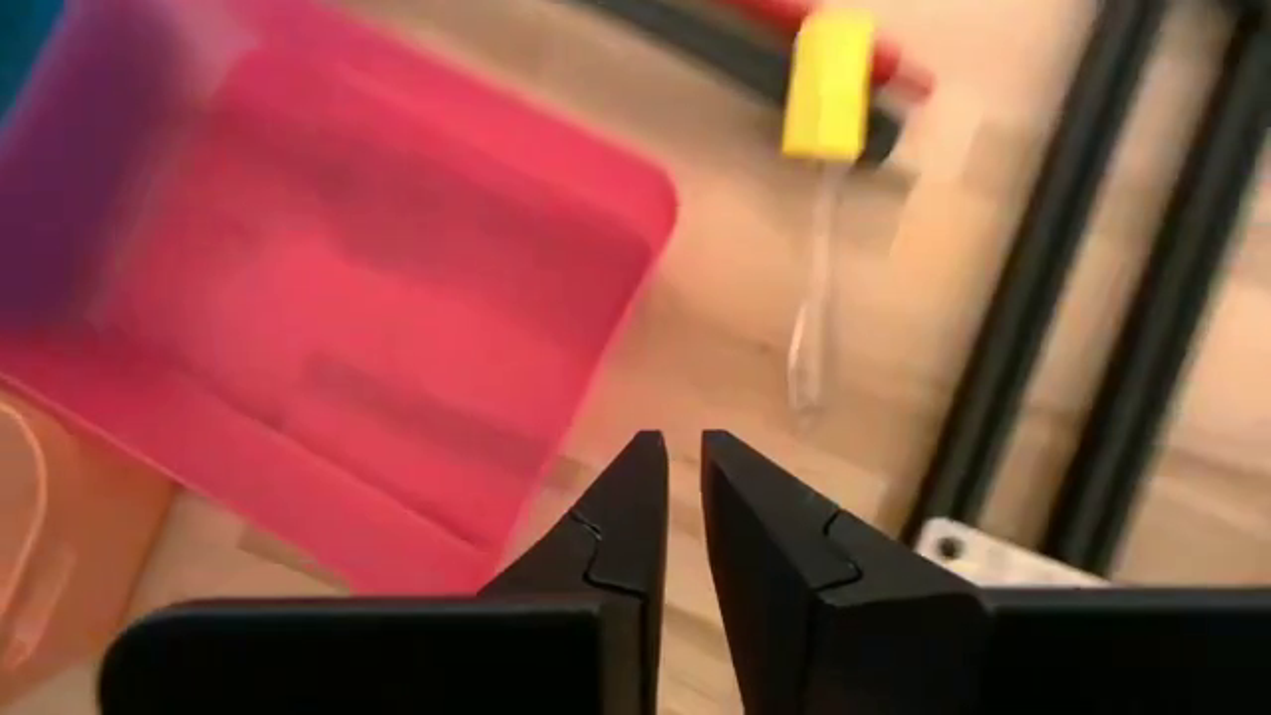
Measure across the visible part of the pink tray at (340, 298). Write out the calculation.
True size ≈ 23.0 cm
Opposite edges: (179, 480), (407, 45)
Size in pixels = √((407 - 179)² + (480 - 45)²) = 491 px
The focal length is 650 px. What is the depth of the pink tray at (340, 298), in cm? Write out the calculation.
Distance = focal length · true size / size in pixels = 650 · 23.0 / 491 = 30.4 cm
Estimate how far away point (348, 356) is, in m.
0.300
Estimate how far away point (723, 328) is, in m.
0.284
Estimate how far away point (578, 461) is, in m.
0.288
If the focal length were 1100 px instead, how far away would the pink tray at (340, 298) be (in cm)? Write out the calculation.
Distance = focal length · true size / size in pixels = 1100 · 23.0 / 491 = 51.5 cm
